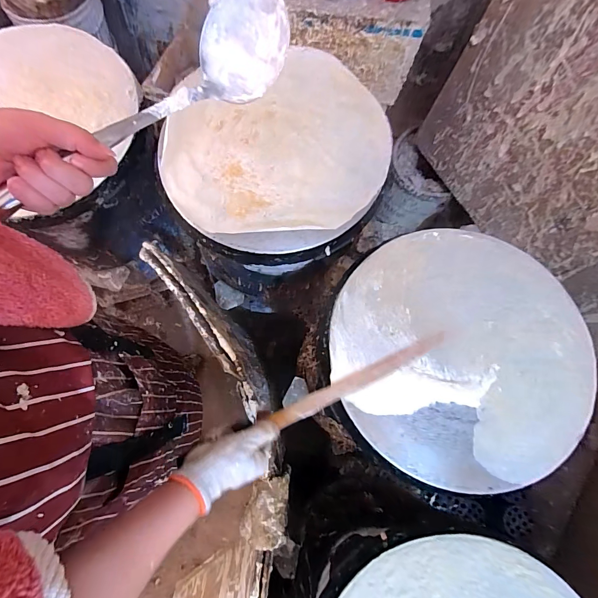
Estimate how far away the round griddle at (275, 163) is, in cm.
58.0
